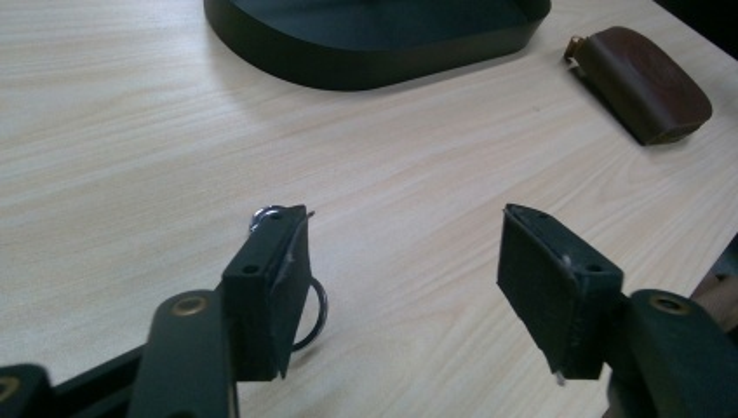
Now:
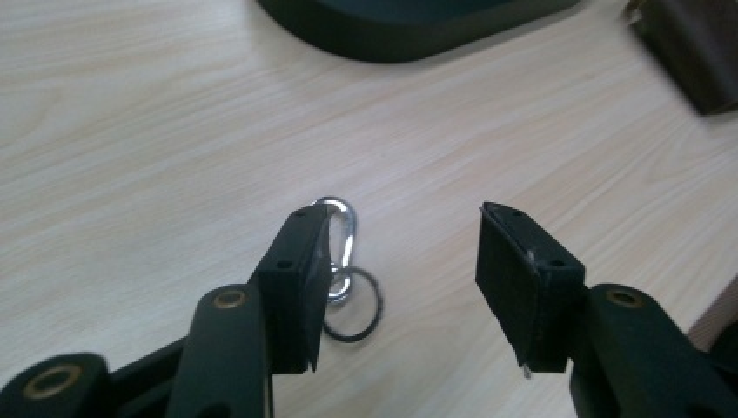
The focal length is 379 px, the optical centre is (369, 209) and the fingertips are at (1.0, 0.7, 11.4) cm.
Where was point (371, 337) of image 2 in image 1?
[315, 350]
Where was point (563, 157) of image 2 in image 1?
[515, 177]
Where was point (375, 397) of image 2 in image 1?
[319, 417]
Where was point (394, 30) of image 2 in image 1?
[345, 57]
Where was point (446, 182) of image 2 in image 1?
[400, 196]
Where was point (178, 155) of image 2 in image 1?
[119, 165]
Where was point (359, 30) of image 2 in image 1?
[312, 56]
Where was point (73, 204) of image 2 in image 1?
out of view
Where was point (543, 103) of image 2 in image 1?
[494, 130]
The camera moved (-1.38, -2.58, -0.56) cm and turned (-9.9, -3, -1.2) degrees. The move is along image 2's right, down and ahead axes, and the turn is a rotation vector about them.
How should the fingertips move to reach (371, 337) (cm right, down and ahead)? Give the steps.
Same point in image 1: (315, 350)
Lens distortion: small
With the camera's turn undone = (315, 350) rotated by (9.9, 3, 1.2) degrees = (335, 278)
Disparity in y = 278 - 337 = -59 px
Pixels from centre = 278 - 209 = 69 px
Depth = (focal length · move down - pixels from centre · move ahead) / disparity = (379 · (-2.58) - 69 · (-0.56)) / (-59) = (-977.82 - (-38.64)) / (-59) = -939.18 / (-59) = 15.9 cm
Right of the camera = (x - centre x) · depth / focal length = (371 - 369) · 15.9 / 379 = 0.1 cm
Down from the camera = (y - centre y) · depth / focal length = (337 - 209) · 15.9 / 379 = 5.4 cm
Offset = (right, down, depth) - fingertips = (0.1, 5.4, 15.9) - (1.0, 0.7, 11.4) = (-0.9, 4.7, 4.5) cm
Between the fingers? no
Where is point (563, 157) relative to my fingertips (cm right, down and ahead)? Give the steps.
Same point in image 1: (515, 177)
Lens distortion: small
With the camera's turn undone = (515, 177) rotated by (9.9, 3, 1.2) degrees = (545, 111)
Disparity in y = 111 - 157 = -46 px
Pixels from centre = 111 - 209 = -98 px
Depth = (focal length · move down - pixels from centre · move ahead) / disparity = (379 · (-2.58) - (-98) · (-0.56)) / (-46) = (-977.82 - 54.88) / (-46) = -1032.7 / (-46) = 22.4 cm
Right of the camera = (x - centre x) · depth / focal length = (563 - 369) · 22.4 / 379 = 11.5 cm
Down from the camera = (y - centre y) · depth / focal length = (157 - 209) · 22.4 / 379 = -3.1 cm
Offset = (right, down, depth) - fingertips = (11.5, -3.1, 22.4) - (1.0, 0.7, 11.4) = (10.5, -3.8, 11.0) cm
Between the fingers? no
